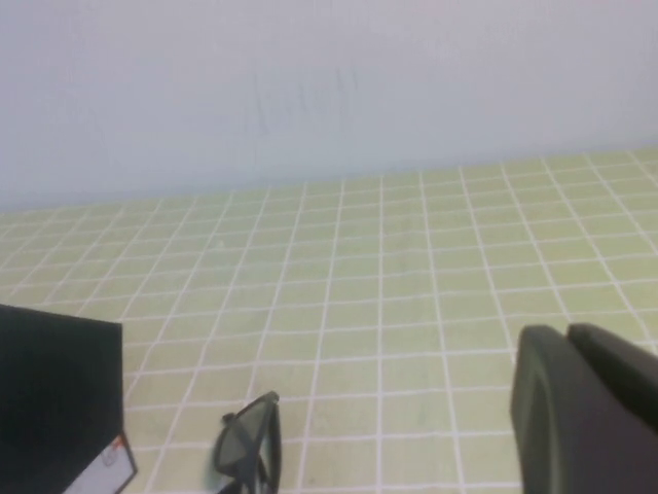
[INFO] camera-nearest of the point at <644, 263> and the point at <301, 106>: The point at <644, 263>
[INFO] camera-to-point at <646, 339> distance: 44.0 cm
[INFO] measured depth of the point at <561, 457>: 7.4 cm
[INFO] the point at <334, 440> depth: 39.9 cm
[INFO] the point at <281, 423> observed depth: 41.9 cm
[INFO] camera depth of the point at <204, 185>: 79.4 cm
